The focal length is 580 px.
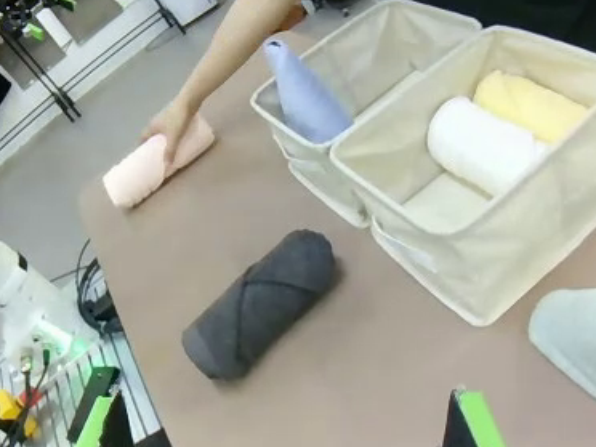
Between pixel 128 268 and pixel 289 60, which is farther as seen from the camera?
pixel 128 268

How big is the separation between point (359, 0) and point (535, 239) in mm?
2962

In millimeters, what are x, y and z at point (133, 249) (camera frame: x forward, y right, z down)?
(962, -279, 42)

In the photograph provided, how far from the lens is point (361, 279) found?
0.691 metres

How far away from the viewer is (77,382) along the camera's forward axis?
102.0 cm

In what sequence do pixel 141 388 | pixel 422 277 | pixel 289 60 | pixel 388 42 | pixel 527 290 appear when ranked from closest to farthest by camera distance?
1. pixel 527 290
2. pixel 422 277
3. pixel 289 60
4. pixel 388 42
5. pixel 141 388

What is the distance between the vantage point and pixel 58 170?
3.591 m

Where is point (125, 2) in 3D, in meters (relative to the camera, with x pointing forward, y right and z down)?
(4.173, -1.322, -1.731)

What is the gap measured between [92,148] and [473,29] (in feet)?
10.624

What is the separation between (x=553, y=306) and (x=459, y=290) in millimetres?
96

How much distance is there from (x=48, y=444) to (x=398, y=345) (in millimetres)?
719

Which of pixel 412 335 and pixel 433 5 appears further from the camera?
pixel 433 5

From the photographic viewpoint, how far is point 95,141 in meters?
3.610

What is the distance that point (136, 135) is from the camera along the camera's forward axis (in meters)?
3.338

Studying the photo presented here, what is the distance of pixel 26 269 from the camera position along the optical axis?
103.8 cm

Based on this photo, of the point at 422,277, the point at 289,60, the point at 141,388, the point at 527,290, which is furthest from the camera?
the point at 141,388

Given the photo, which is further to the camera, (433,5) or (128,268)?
(128,268)

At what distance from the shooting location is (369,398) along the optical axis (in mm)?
581

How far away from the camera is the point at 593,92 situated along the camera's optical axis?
1.919ft

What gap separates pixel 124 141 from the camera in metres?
3.350

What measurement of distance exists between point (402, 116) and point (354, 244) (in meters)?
0.174

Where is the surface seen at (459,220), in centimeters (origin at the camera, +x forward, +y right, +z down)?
(67.6, 19.2, -0.5)

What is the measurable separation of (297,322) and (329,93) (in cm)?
30.7
